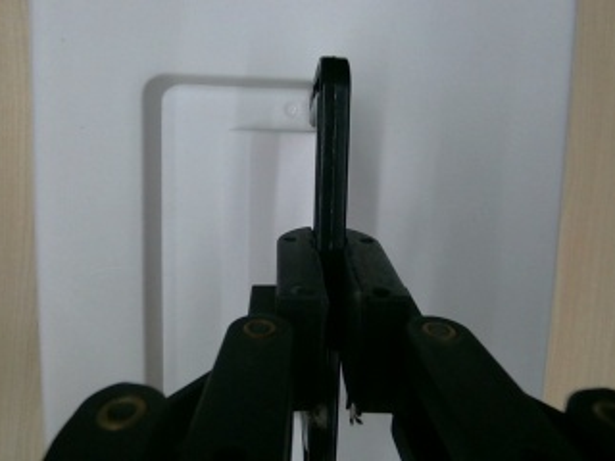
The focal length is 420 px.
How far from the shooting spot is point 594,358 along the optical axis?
335 millimetres

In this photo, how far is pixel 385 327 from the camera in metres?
0.077

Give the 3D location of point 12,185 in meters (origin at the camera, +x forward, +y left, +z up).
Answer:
(0.265, 0.197, 0.030)

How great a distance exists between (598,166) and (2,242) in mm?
425

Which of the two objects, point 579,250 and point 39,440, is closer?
point 39,440

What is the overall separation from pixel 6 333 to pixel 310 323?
0.953 ft

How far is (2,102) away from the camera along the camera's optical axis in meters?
0.260

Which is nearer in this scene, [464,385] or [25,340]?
[464,385]

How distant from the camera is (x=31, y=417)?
0.281m

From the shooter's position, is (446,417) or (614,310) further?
(614,310)

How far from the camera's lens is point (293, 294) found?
78mm

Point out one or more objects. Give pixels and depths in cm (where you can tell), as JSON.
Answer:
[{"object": "white lid", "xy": [452, 145]}, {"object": "black handle", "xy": [333, 145], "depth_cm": 9.3}]

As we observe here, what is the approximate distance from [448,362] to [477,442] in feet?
0.052

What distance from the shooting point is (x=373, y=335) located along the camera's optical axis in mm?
77

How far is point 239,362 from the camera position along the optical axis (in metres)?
0.062

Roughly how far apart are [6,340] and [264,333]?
291 mm

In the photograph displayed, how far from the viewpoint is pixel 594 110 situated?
314 mm

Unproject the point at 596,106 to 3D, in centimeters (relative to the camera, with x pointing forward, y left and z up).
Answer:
(31.4, -20.9, 9.0)
